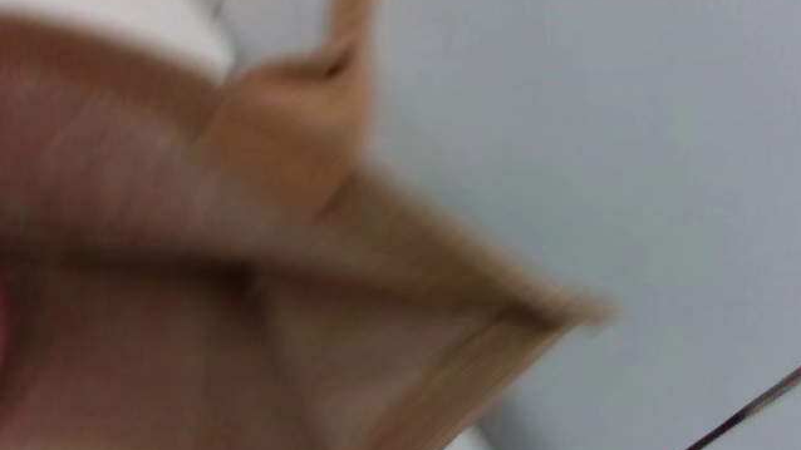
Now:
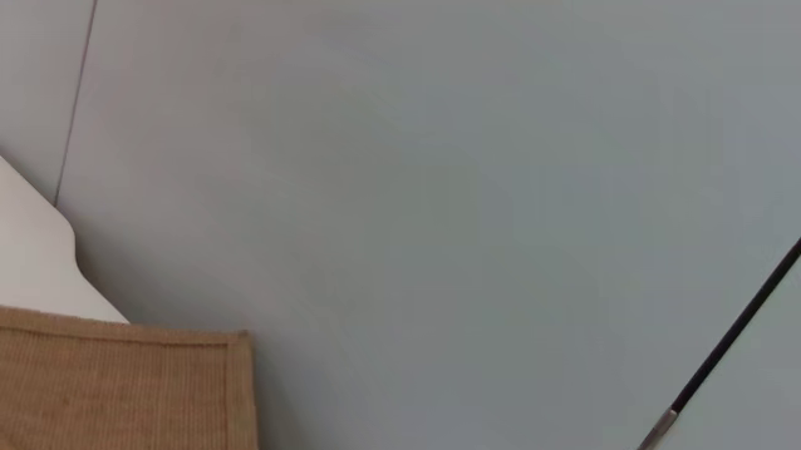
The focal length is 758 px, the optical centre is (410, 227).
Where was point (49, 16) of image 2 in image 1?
out of view
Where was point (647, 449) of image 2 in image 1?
[778, 395]
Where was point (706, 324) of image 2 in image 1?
out of view
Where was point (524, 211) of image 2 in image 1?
[695, 138]
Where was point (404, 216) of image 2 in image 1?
[559, 124]
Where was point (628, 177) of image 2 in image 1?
out of view
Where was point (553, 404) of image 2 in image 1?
[684, 336]
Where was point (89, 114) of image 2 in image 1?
out of view
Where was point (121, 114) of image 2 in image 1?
out of view
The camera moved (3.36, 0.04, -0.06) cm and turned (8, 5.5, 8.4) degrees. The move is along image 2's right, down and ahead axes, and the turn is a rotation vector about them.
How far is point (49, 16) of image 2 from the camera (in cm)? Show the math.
Match in image 1: out of view, so can't triangulate
Depth ≈ 50.5 cm
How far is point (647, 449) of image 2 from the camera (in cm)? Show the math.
Match in image 1: (778, 395)
Lens distortion: small
Corrected for the turn = (778, 395) rotated by (-8, -5.5, -8.4) degrees = (731, 449)
Shift in x = 731 - 647 = 84 px
Pixels from centre = 731 - 410 = 321 px
Depth = (focal length * move right - pixels from centre * move ahead) / shift = (758 * 3.36 - 321 * (-0.06)) / 84 = (2546.88 - (-19.26)) / 84 = 2566.14 / 84 = 30.5 cm
